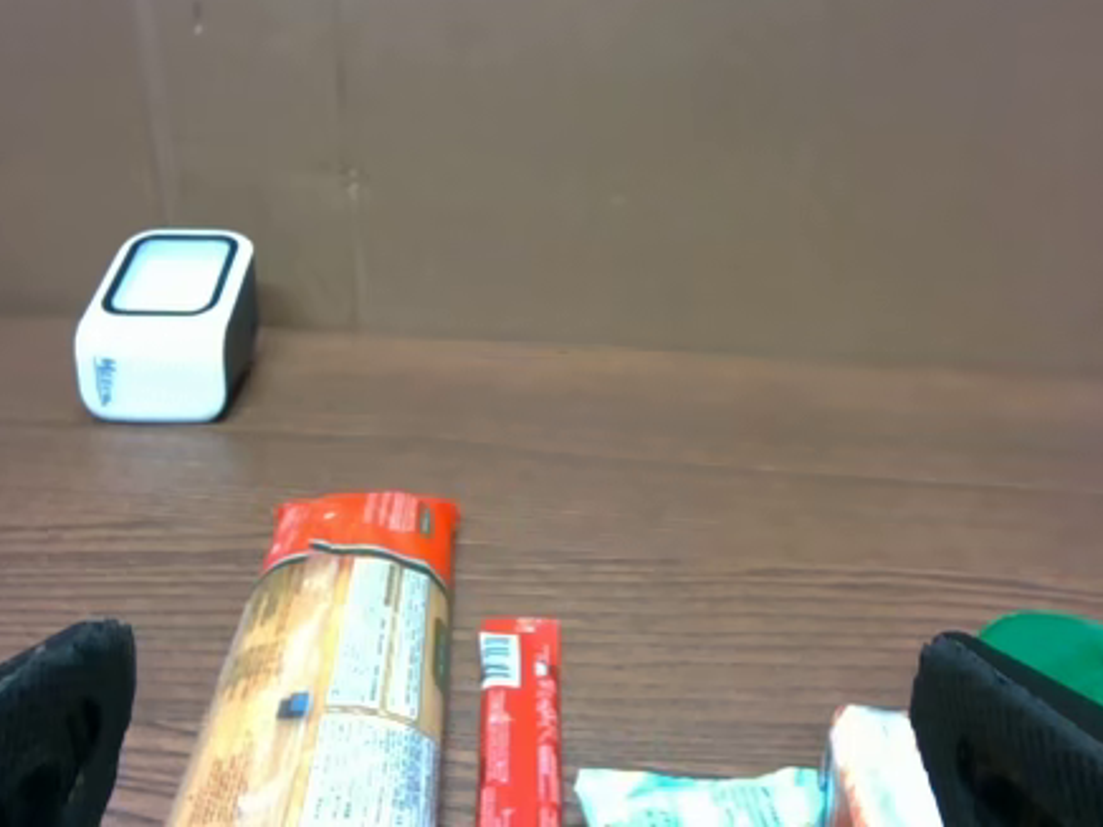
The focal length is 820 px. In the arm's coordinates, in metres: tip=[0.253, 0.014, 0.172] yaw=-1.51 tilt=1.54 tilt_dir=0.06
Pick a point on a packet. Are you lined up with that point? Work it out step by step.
Packet: pixel (320, 734)
Spot straight below the gripper: below the picture
Gap right in the picture ≈ -0.062 m
Gap up in the picture ≈ 0.114 m
Picture right, in the arm's axes = (cos(yaw), sin(yaw)) = (cos(-1.51), sin(-1.51)) = (0.061, -0.998)
Picture up, in the arm's axes = (-sin(yaw), cos(yaw)) = (0.998, 0.061)
Move = gap right * picture right + gap up * picture up = -0.062 * (0.061, -0.998) + 0.114 * (0.998, 0.061) = (0.110, 0.069) m
New position = tip + move = (0.253, 0.014) + (0.110, 0.069) = (0.363, 0.083) m
Distance to move = sqrt(0.110^2 + 0.069^2) = 0.130 m
Lined up (within 0.02 m)? 0.130 >= 0.02, so no
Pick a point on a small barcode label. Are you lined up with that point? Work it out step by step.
Small barcode label: pixel (499, 646)
Spot straight below the gripper: below the picture
Gap right in the picture ≈ -0.006 m
Gap up in the picture ≈ 0.183 m
Picture right, in the arm's axes = (cos(yaw), sin(yaw)) = (cos(-1.51), sin(-1.51)) = (0.061, -0.998)
Picture up, in the arm's axes = (-sin(yaw), cos(yaw)) = (0.998, 0.061)
Move = gap right * picture right + gap up * picture up = -0.006 * (0.061, -0.998) + 0.183 * (0.998, 0.061) = (0.182, 0.017) m
New position = tip + move = (0.253, 0.014) + (0.182, 0.017) = (0.435, 0.031) m
Distance to move = sqrt(0.182^2 + 0.017^2) = 0.183 m
Lined up (within 0.02 m)? 0.183 >= 0.02, so no
